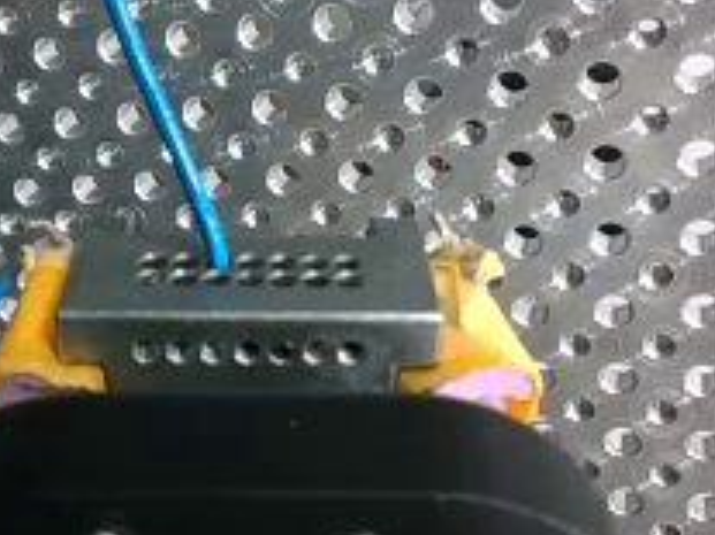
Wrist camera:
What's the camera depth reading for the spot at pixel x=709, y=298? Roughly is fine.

11 inches

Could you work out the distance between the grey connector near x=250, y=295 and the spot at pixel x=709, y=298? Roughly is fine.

8 inches

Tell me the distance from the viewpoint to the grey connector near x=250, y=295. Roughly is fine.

5 inches

